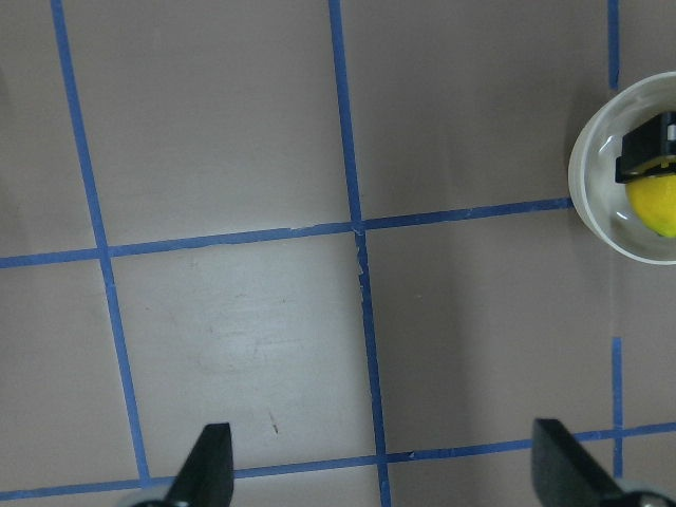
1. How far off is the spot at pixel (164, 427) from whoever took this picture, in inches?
~19.2 inches.
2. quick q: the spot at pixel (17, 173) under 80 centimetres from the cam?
Yep.
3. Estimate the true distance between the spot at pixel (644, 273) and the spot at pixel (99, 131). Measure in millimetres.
~526 millimetres.
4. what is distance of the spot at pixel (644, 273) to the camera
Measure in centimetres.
~47.0 centimetres.
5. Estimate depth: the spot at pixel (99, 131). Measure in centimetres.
~44.1 centimetres.
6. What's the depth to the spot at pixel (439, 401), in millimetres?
~488 millimetres.
